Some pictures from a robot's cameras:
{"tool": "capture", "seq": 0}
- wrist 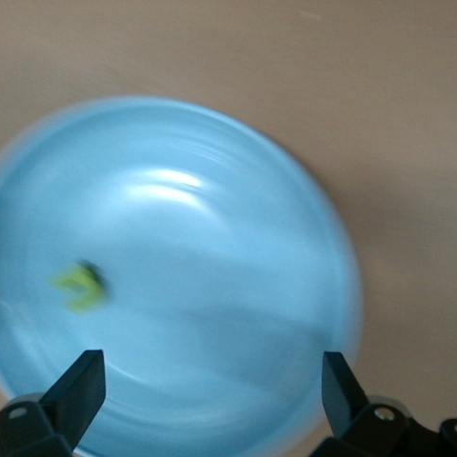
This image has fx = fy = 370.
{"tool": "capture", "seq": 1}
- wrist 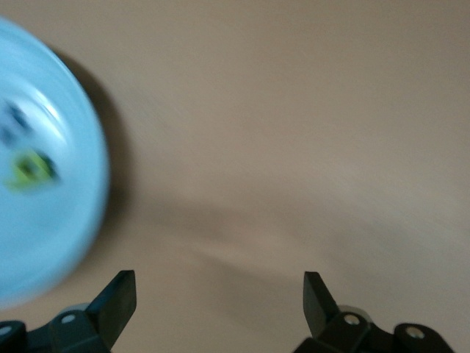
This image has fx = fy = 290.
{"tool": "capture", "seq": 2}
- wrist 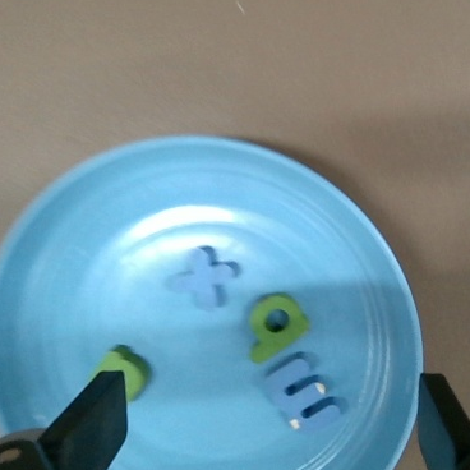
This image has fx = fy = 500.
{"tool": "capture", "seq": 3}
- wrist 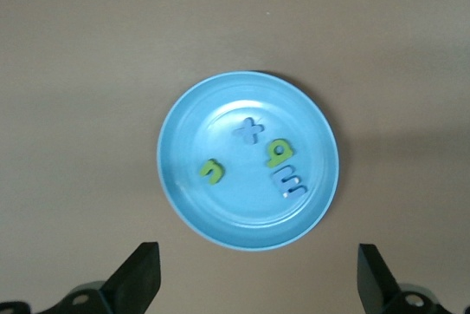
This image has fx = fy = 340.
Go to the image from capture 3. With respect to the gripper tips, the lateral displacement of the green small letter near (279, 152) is 9 millimeters right.
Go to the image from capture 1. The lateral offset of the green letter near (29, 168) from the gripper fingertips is 143 millimeters left.
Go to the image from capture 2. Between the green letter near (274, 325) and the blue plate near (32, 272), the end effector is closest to the green letter.
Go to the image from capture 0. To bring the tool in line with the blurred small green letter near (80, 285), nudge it left.
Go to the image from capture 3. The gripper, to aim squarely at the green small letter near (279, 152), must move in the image up.
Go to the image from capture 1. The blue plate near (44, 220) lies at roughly 211 millimeters from the camera.
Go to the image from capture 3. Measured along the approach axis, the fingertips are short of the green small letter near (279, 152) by 212 millimeters.
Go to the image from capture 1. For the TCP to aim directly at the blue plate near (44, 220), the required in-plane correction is 134 millimeters left and 28 millimeters up.
